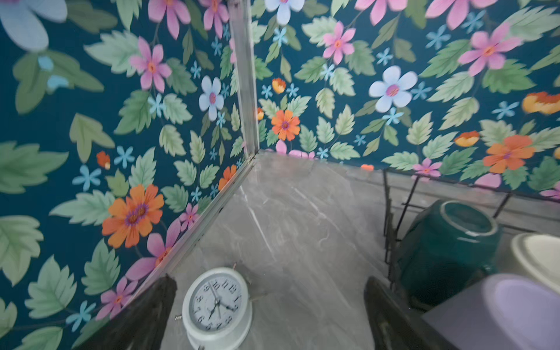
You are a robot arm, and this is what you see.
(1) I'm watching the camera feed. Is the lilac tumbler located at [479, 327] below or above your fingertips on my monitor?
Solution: Below
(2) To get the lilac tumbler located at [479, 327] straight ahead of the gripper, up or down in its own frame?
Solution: Down
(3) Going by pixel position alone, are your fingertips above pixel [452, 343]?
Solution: Yes
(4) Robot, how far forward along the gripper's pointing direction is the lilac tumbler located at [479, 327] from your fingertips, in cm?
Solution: 1.9 cm
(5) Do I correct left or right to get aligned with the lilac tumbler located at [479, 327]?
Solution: Right
